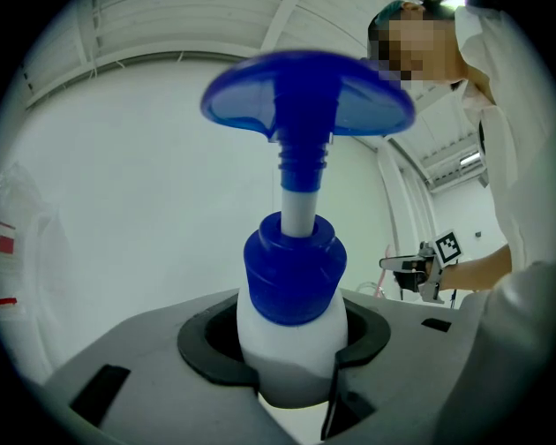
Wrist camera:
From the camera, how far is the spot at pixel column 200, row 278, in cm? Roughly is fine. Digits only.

37

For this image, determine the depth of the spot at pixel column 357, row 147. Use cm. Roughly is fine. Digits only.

126

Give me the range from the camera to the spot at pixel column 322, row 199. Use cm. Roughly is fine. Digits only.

81

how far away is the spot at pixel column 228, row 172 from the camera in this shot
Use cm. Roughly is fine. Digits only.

48

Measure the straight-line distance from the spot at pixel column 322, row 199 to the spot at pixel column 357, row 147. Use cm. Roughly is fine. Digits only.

103

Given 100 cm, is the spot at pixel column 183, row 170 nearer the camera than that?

yes

